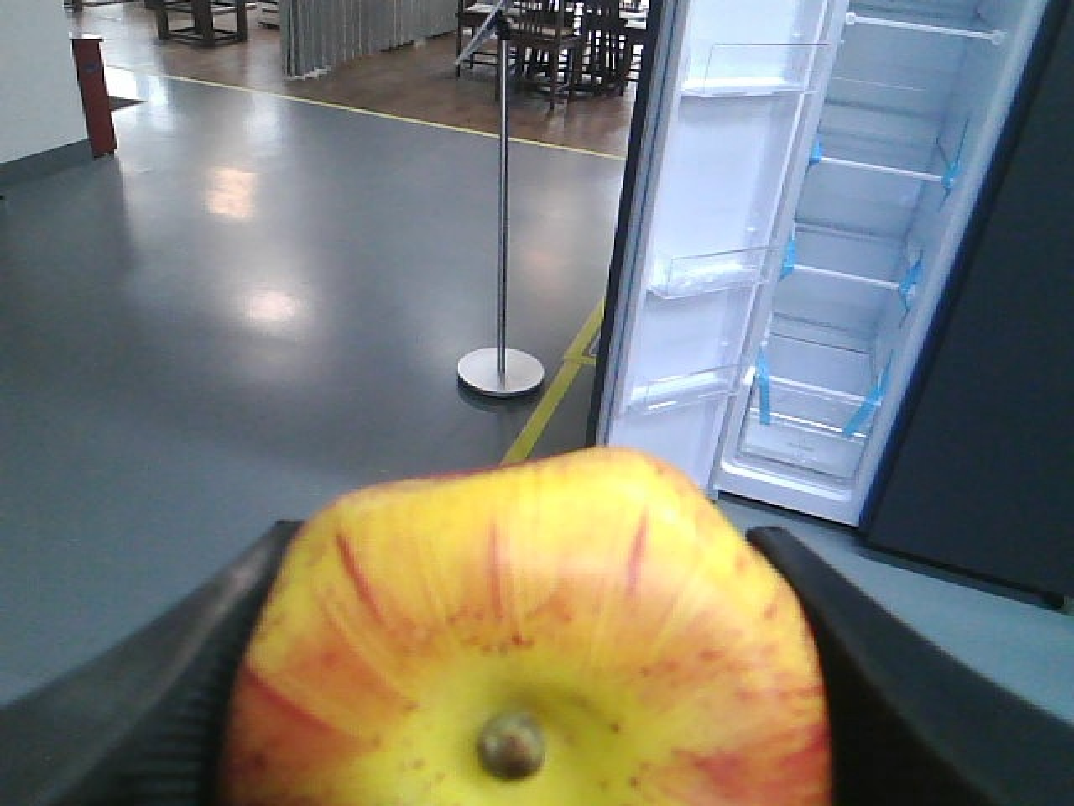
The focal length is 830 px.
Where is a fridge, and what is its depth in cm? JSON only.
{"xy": [789, 200], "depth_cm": 167.5}
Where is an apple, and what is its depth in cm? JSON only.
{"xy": [557, 630], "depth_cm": 8.4}
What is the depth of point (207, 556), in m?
1.829
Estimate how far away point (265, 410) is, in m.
2.342
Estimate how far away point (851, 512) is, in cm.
204.9
